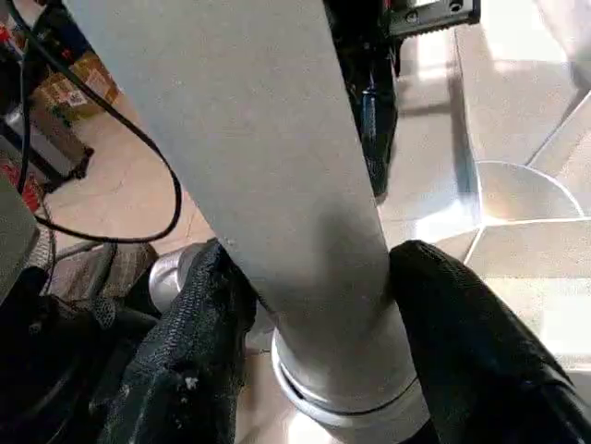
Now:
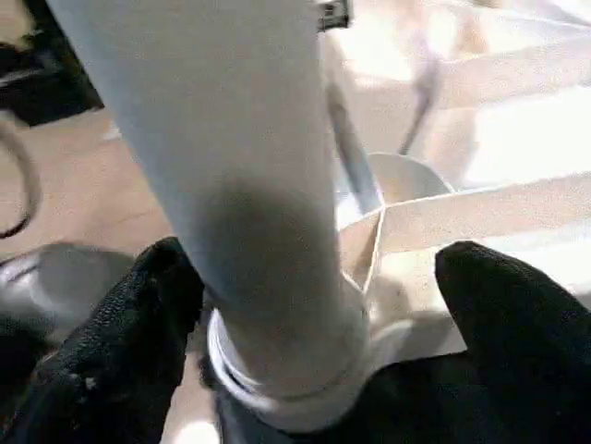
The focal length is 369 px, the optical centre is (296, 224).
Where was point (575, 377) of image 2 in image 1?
on the gripper
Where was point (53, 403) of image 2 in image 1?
on the gripper
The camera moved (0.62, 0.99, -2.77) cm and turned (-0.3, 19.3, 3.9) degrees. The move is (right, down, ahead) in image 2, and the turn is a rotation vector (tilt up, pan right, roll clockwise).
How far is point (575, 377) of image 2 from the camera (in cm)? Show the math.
Same point in image 1: it moves with the camera, so can't triangulate
Estimated depth ≈ 5.7 cm
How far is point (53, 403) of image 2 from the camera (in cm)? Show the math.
Same point in image 1: it moves with the camera, so can't triangulate
Estimated depth ≈ 5.2 cm
